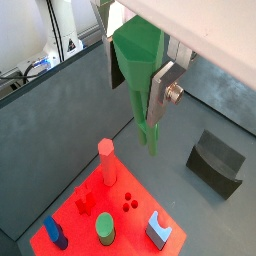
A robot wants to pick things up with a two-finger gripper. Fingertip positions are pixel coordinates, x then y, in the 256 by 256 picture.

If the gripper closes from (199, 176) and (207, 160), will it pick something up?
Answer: Yes

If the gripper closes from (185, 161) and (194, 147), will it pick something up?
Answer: No

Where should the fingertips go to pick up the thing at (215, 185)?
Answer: [[224, 170], [234, 199]]

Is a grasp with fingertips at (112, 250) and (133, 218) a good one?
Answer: No

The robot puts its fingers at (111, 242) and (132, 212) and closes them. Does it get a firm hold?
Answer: No

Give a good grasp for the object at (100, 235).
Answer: [[93, 238], [118, 223]]

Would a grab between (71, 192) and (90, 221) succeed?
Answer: Yes

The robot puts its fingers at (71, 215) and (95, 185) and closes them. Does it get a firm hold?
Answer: Yes

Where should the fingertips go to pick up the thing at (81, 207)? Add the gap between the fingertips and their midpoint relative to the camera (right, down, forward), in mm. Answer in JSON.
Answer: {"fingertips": [[72, 211], [96, 191]], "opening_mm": 57, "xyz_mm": [-86, 117, 338]}

